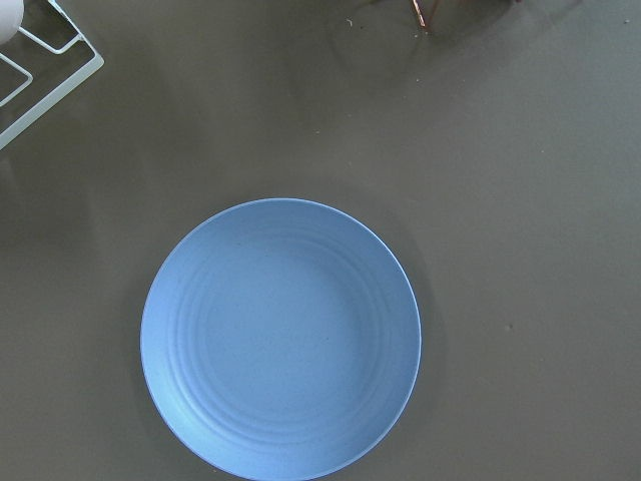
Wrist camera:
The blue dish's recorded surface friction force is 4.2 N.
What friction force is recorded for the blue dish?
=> The recorded friction force for the blue dish is 4.2 N.
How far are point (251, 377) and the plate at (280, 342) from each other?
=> 3.8cm
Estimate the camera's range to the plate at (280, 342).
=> 39.9cm
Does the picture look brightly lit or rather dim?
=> The picture looks rather dim, with soft, muted light.
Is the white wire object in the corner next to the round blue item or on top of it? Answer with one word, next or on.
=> Next
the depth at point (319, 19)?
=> 42.8cm
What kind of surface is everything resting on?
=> Everything rests on a plain, dark grey surface with a few small specks on it.
